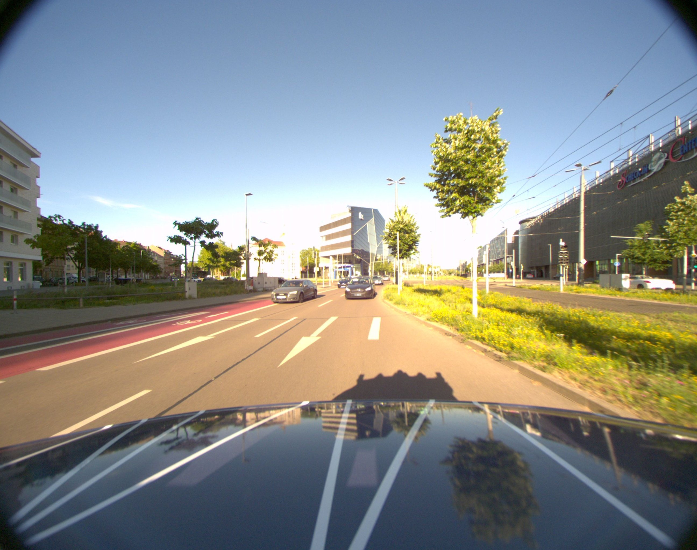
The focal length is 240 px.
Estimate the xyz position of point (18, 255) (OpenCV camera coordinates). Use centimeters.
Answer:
(-3875, -257, 2859)

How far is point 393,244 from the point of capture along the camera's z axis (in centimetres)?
1717

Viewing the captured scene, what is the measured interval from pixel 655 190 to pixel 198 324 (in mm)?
68427

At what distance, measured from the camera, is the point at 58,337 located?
7.64 m

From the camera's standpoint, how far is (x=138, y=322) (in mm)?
9877

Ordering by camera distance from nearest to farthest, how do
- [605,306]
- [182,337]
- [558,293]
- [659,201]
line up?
[182,337]
[605,306]
[558,293]
[659,201]

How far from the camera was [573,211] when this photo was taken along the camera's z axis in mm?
66991

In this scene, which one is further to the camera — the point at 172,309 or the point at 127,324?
the point at 172,309

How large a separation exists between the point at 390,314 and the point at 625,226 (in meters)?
65.6

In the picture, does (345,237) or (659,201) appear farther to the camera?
(345,237)

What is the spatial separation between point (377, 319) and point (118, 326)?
9628mm

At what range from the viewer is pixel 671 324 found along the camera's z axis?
324 inches

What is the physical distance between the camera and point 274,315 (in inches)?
429

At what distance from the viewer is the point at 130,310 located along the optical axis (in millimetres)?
12118

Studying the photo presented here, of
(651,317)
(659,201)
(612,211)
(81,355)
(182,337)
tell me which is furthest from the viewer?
(612,211)

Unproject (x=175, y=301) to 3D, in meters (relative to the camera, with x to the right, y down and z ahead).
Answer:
(-11.01, 1.48, 15.47)

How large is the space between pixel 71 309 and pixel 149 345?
997cm

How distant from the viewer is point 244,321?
951 cm

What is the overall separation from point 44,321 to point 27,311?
413 cm

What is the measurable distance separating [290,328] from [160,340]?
3.58m

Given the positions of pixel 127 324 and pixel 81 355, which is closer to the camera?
pixel 81 355

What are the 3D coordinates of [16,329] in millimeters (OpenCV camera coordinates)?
(-11212, 1733, 8237)

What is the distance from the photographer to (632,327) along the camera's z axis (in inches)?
277
